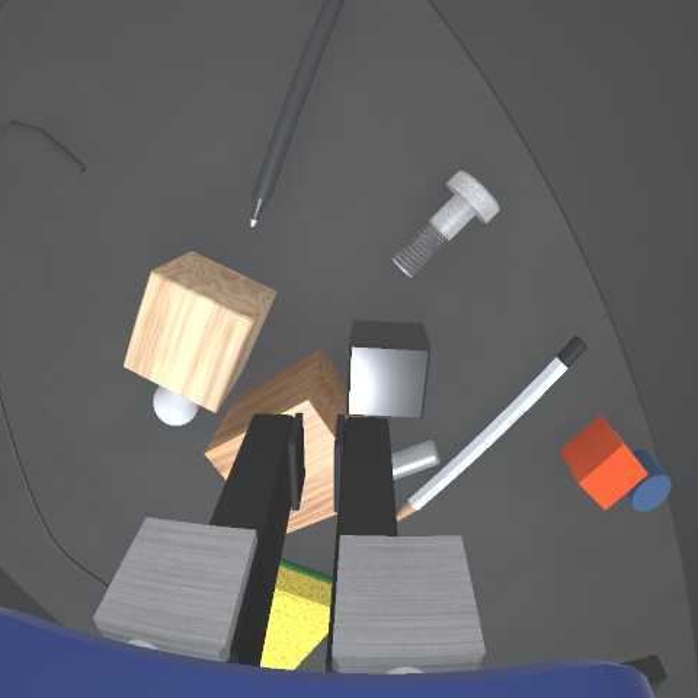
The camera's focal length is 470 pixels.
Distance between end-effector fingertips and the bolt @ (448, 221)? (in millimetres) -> 101 millimetres
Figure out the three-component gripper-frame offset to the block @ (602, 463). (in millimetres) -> 128 millimetres right, then 50 millimetres down, then 57 millimetres forward
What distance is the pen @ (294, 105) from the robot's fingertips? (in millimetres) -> 131 millimetres
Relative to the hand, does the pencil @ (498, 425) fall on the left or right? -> Right
